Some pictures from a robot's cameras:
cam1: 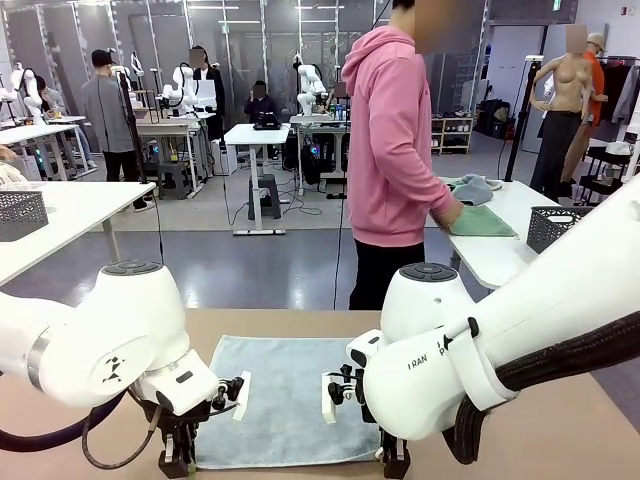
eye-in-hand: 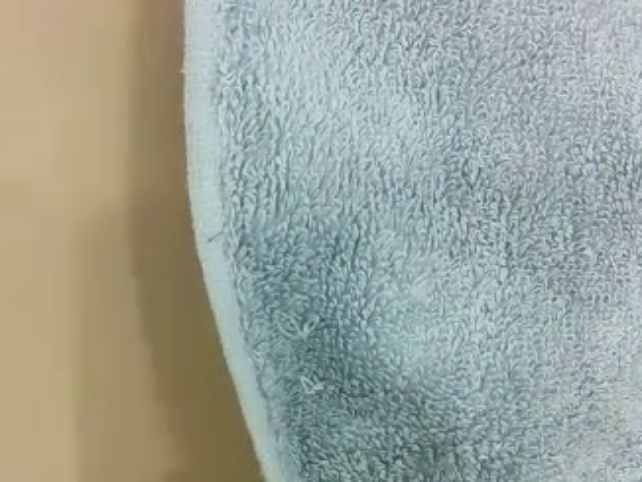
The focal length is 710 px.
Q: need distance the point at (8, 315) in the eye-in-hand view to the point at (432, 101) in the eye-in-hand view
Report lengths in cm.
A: 8.8cm.
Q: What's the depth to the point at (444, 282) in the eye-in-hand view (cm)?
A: 13.2cm.
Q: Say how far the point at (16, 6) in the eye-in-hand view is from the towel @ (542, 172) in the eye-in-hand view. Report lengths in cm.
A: 10.1cm.
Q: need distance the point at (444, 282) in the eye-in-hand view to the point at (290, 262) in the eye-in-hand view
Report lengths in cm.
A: 2.9cm.
